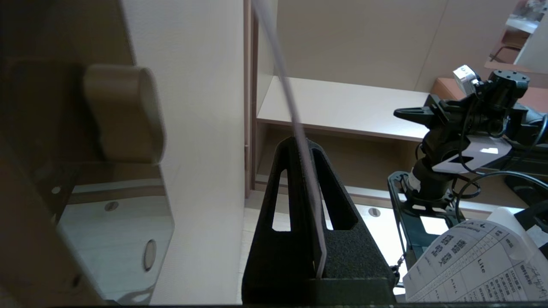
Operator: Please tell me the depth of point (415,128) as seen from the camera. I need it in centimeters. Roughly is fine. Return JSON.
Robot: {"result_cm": 115}
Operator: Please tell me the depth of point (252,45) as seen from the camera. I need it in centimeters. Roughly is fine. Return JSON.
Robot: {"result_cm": 100}
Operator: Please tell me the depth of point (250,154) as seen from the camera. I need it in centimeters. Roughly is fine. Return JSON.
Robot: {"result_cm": 125}
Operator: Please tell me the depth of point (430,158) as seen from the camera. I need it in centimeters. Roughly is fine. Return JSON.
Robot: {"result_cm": 58}
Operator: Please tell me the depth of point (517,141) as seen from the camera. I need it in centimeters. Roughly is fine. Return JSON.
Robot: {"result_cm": 51}
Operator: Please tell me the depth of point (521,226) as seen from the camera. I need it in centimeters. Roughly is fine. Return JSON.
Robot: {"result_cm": 30}
